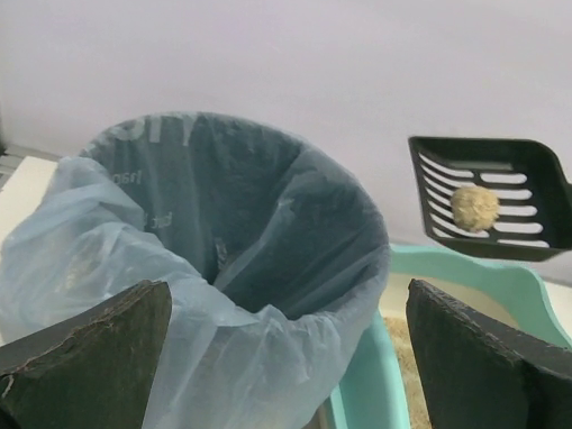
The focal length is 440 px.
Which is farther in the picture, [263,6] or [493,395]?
[263,6]

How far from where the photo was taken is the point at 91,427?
92 mm

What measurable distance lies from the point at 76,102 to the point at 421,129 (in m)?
0.533

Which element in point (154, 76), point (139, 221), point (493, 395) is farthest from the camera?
point (154, 76)

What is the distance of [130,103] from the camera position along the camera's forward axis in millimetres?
672

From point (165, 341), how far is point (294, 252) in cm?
20.2

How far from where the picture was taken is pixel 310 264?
15.71 inches

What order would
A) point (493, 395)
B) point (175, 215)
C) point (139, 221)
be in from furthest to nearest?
point (175, 215) > point (139, 221) > point (493, 395)

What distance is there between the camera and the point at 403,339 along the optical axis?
637mm

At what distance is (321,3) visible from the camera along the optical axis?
1.922ft

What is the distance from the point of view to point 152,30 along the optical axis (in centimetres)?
60.6

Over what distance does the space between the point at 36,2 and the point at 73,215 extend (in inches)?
18.55

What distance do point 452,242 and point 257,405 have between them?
6.50 inches

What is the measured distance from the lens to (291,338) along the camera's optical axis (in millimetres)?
246

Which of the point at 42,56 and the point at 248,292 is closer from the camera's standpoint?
the point at 248,292

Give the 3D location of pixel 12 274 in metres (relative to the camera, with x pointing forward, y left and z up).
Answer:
(0.219, 0.138, -0.030)

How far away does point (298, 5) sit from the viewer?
0.587m

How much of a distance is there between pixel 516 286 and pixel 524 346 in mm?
565

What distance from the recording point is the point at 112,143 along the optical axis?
1.113 feet

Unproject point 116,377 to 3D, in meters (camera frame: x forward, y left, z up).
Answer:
(0.105, 0.041, -0.040)

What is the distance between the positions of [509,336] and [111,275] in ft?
0.647

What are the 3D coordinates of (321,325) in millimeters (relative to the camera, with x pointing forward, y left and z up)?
(257, -21, -65)

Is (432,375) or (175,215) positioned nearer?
(432,375)
